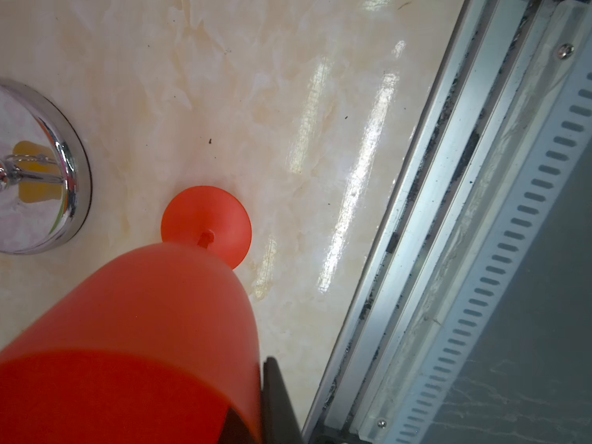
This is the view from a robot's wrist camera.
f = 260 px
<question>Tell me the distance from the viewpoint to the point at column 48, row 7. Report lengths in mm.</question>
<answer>183 millimetres</answer>
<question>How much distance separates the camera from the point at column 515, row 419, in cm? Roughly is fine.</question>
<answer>32 centimetres</answer>
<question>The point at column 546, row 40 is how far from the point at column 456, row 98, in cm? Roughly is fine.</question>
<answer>7 centimetres</answer>
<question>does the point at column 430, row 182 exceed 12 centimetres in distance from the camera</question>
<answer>yes</answer>
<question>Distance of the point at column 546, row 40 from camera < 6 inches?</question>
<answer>no</answer>
